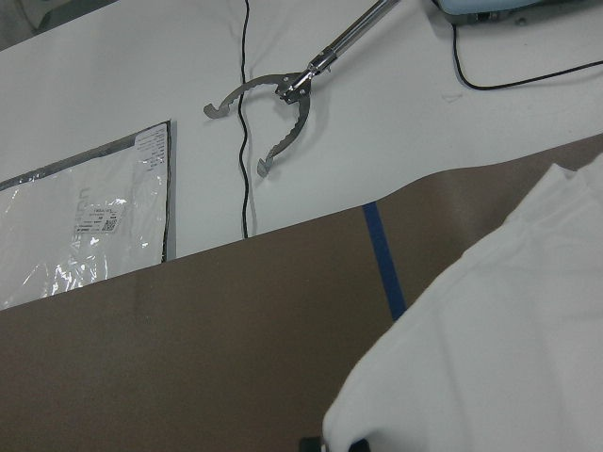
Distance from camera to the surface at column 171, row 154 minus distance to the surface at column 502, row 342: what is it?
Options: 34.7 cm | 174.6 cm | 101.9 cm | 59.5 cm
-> 34.7 cm
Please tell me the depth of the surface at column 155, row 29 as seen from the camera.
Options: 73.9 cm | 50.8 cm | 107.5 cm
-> 73.9 cm
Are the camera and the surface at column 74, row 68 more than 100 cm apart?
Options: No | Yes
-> No
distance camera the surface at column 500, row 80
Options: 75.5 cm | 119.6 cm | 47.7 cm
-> 47.7 cm
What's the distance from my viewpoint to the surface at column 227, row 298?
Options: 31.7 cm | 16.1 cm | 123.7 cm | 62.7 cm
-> 31.7 cm
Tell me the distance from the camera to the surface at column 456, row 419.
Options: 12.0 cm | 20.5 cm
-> 20.5 cm
